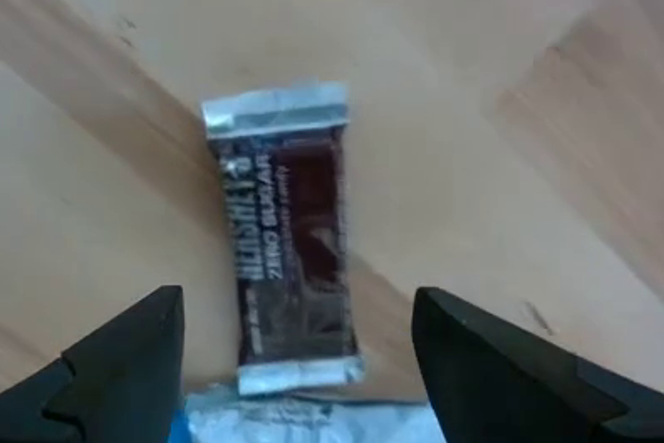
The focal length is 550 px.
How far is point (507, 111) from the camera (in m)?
0.13
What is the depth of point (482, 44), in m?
0.12
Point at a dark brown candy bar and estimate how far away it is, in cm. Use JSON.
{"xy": [274, 128], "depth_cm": 12.0}
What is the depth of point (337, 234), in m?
0.13
